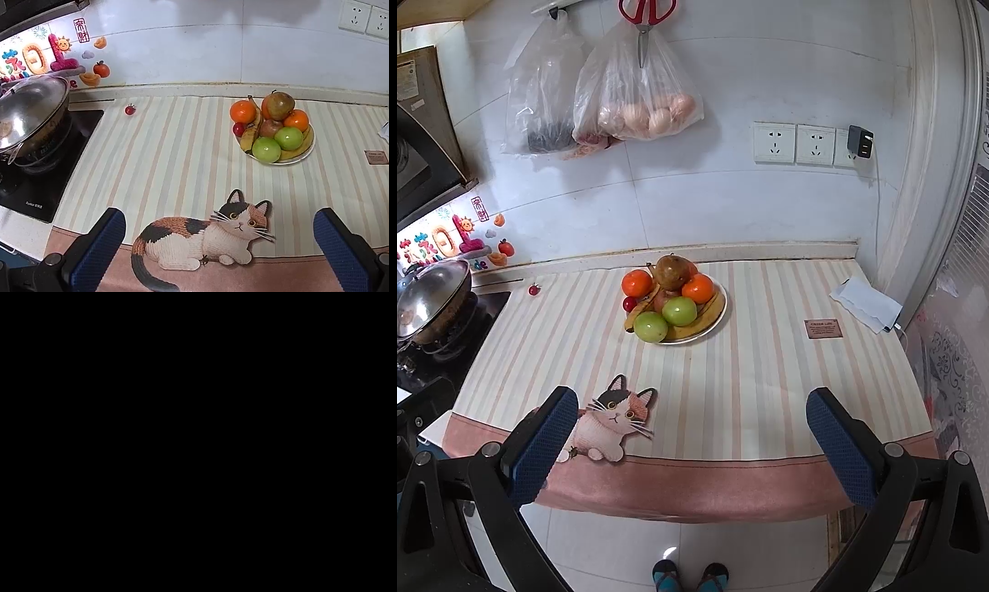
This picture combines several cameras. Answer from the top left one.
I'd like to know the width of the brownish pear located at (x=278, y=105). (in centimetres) ~6.6 centimetres
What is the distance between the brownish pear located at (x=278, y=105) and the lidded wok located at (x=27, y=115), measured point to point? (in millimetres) ~612 millimetres
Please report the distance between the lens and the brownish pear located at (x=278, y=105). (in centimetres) ~50.2 centimetres
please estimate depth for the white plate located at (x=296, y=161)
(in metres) ~0.512 metres
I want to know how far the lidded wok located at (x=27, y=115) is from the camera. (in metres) ~0.434 metres
